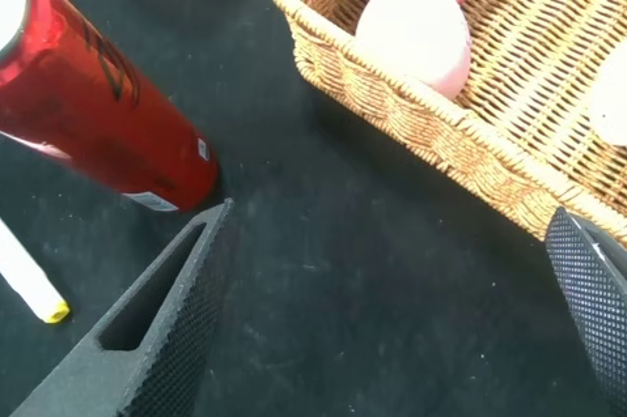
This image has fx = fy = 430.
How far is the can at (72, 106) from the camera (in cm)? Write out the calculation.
Physical size ~ 5.1 cm
Edges: (48, 155), (106, 39)
Size in the image = sqrt((106 - 48)**2 + (155 - 39)**2) = 130 px
Distance = focal length * physical size / size in the image = 430 * 5.1 / 130 = 16.9 cm
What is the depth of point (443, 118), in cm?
19.3
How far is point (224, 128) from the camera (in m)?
0.274
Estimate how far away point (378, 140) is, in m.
0.263
